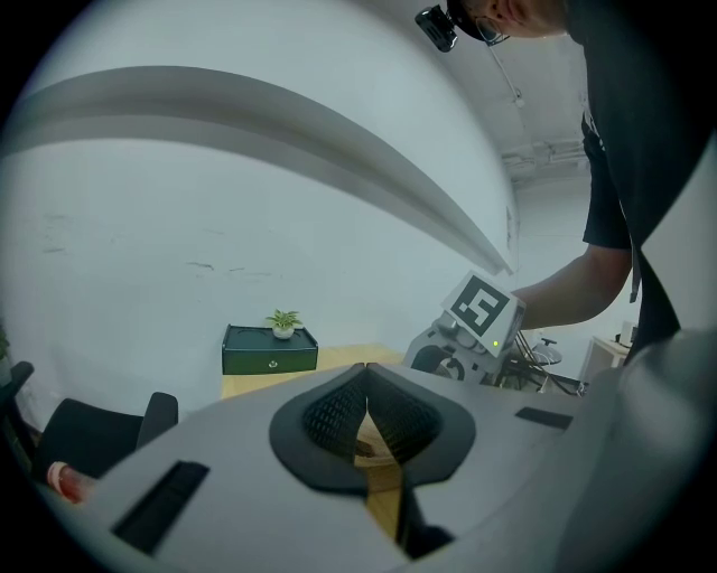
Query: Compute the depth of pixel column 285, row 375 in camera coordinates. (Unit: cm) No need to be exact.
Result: 38 centimetres
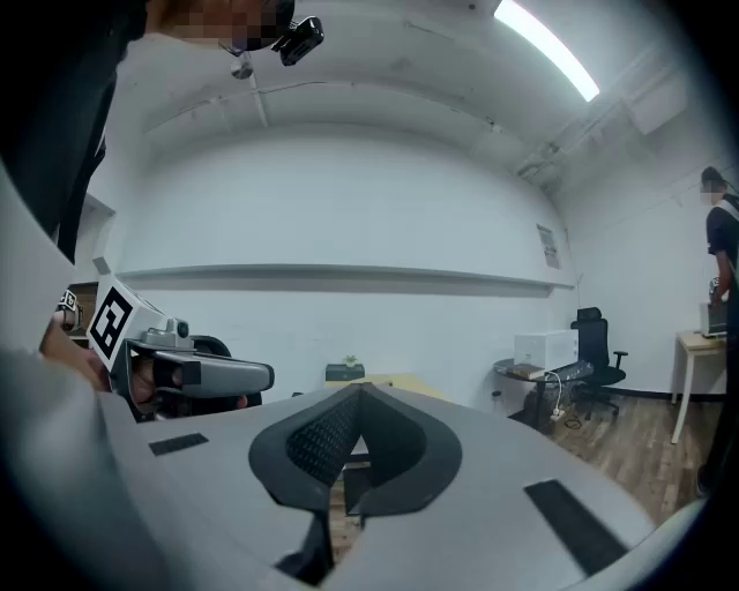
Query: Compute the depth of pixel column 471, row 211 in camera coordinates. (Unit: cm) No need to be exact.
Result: 141 centimetres
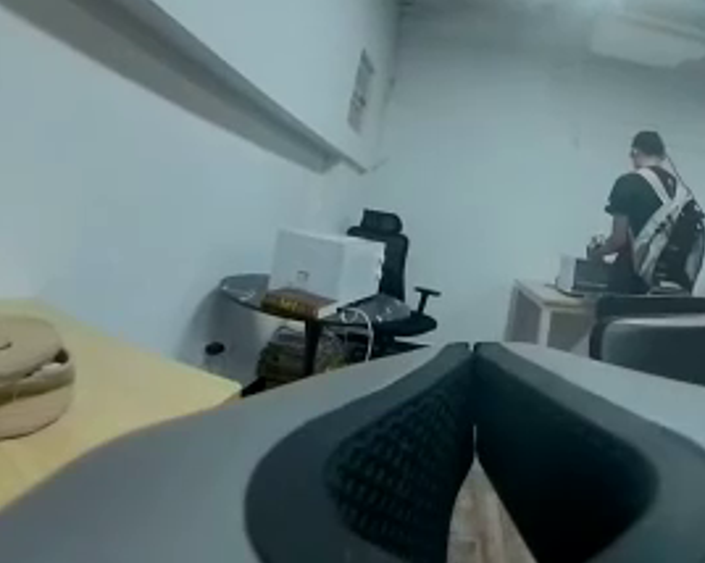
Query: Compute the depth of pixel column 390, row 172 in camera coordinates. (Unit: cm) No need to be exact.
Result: 348 centimetres
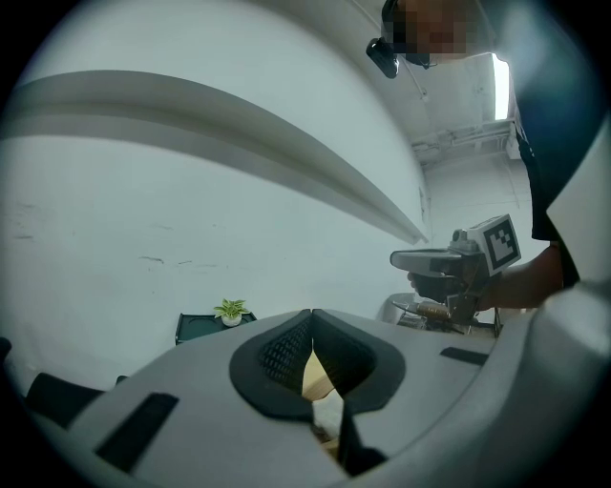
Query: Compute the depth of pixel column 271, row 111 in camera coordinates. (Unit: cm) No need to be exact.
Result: 36 centimetres
